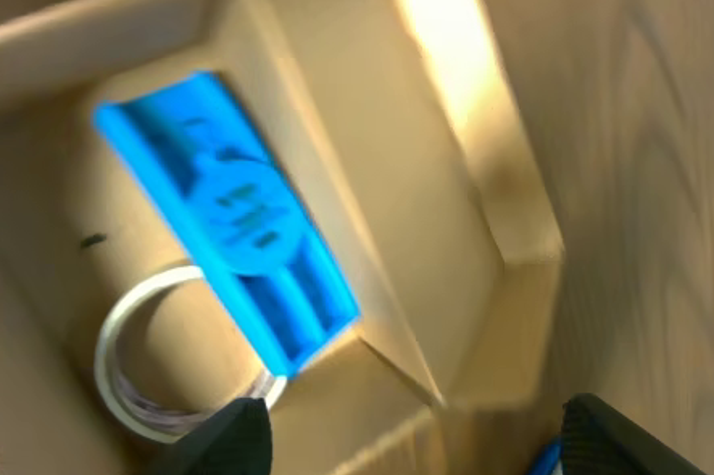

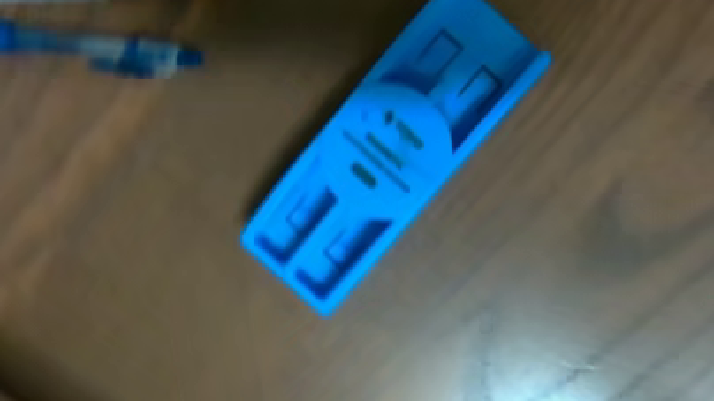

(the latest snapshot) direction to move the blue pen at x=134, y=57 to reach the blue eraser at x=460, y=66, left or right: right
